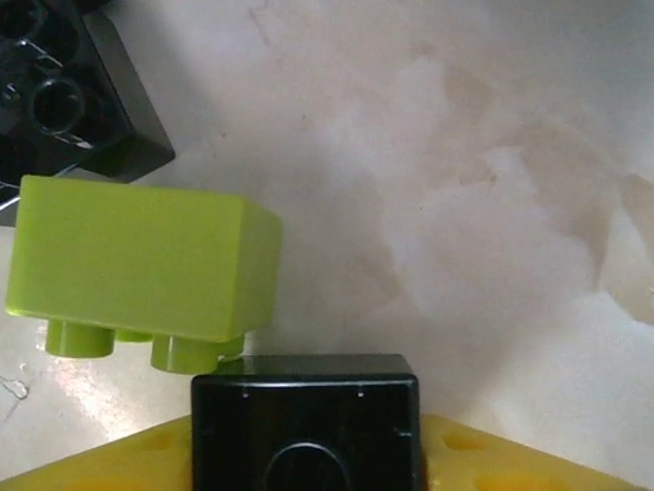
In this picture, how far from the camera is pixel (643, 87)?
96 millimeters
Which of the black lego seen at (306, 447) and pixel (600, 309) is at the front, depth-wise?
the black lego seen at (306, 447)
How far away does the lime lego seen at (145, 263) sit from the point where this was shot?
70 millimeters
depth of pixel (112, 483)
69 millimeters
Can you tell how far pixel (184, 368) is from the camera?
74 millimeters
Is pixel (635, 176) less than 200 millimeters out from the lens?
yes
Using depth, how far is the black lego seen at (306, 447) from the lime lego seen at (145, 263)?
33 millimeters
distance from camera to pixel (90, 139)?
84 millimeters
